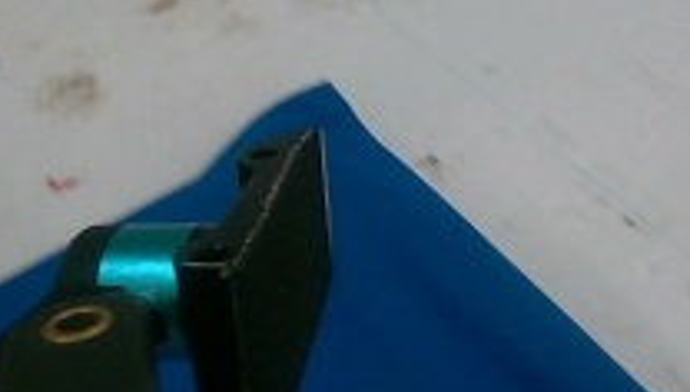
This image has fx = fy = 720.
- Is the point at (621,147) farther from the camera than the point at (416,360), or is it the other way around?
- It's the point at (621,147).
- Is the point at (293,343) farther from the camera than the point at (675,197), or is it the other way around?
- It's the point at (675,197).
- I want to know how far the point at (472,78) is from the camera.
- It's roughly 29.8 centimeters from the lens.
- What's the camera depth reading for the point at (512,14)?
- About 32.4 centimeters from the camera.
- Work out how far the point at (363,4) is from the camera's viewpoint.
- I'd estimate 34.1 centimeters.
